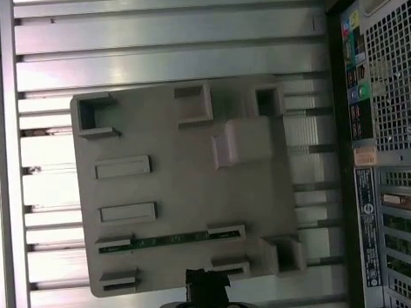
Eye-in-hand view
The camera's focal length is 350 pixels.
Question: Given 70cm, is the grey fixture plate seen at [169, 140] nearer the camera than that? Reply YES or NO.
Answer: YES

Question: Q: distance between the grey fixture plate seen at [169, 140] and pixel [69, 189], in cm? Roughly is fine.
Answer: About 12cm

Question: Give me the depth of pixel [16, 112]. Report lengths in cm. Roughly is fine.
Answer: About 35cm

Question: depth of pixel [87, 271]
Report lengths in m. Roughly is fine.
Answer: About 0.35m

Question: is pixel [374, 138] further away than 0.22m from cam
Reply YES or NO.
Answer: YES

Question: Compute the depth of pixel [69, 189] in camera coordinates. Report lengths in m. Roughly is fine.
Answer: About 0.35m

